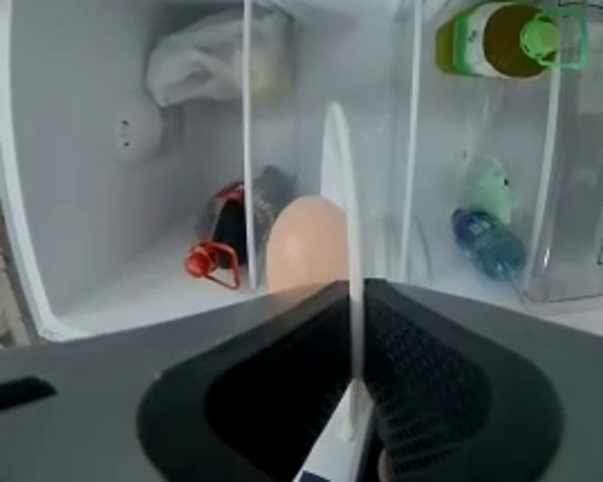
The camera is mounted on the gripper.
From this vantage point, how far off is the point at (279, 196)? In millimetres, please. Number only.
647
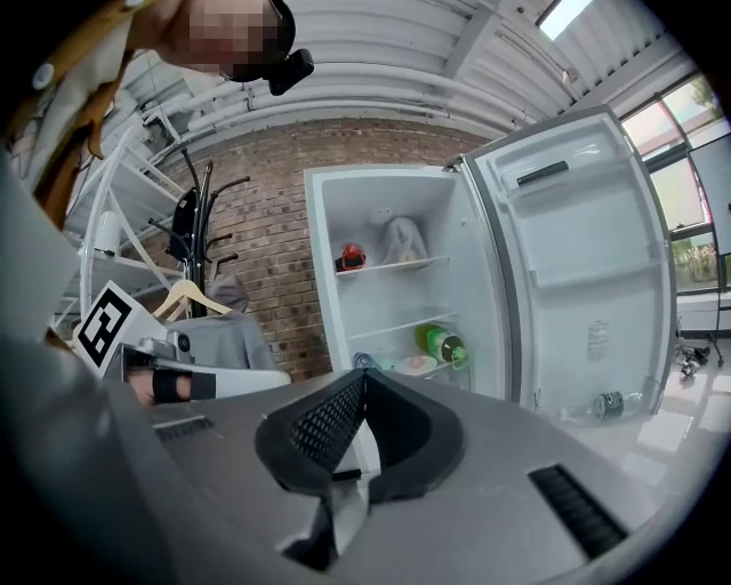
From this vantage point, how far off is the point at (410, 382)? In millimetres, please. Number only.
84
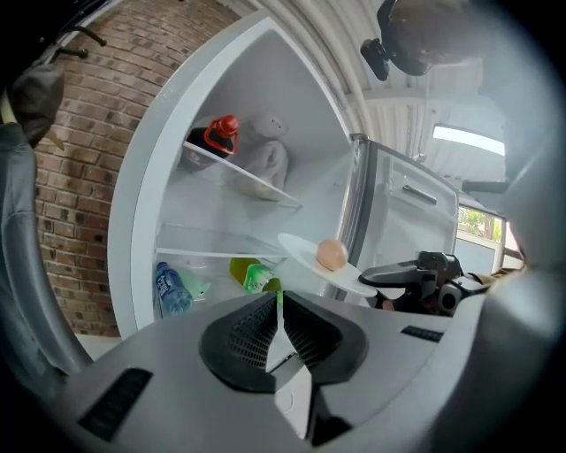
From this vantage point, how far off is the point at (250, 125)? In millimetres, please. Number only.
387
